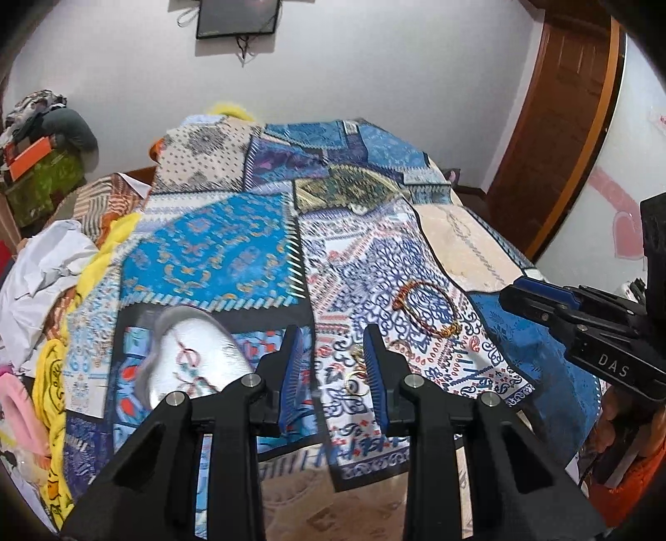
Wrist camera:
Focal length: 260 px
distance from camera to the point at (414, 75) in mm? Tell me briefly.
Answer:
That's 1190 mm.
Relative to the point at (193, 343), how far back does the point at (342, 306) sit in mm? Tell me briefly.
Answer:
It's 48 mm farther away.
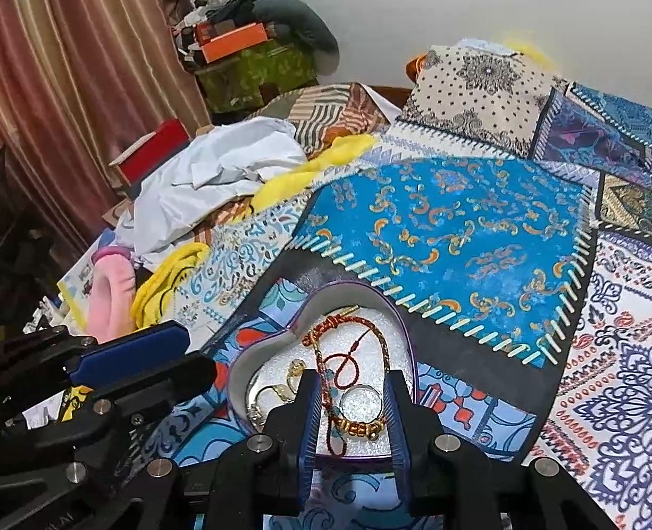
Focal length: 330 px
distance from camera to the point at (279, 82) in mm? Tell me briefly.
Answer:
That's 1376 mm.
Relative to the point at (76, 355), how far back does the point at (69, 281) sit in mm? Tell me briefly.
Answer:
It's 600 mm farther away.
